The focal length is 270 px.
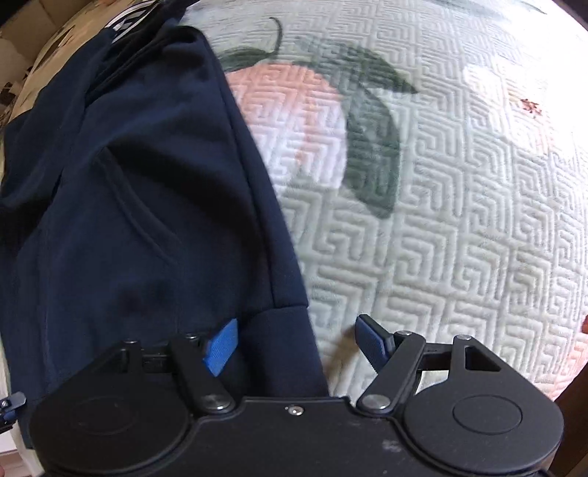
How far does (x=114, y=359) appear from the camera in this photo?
0.235 ft

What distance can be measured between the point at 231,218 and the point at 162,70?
0.215 meters

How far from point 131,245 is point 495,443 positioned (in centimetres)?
23.7

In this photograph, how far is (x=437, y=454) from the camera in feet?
0.124

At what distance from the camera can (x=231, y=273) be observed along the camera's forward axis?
16.8cm

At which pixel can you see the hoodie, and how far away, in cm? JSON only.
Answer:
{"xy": [147, 205], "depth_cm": 19.4}

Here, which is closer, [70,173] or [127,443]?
[127,443]

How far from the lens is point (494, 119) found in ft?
0.557

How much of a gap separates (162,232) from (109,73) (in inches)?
12.04

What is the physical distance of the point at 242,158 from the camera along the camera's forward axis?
178 mm

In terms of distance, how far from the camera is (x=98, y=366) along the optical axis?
65 mm

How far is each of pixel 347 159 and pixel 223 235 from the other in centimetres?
9.9

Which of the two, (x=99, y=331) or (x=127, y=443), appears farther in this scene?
(x=99, y=331)

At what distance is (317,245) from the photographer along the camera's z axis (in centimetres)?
17.5

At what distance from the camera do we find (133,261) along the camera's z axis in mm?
186

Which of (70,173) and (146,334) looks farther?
(70,173)

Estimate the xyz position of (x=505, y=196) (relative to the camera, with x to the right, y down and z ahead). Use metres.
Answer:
(0.155, -0.045, 0.160)

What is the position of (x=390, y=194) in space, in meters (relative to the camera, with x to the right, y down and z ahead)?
(0.061, -0.041, 0.173)
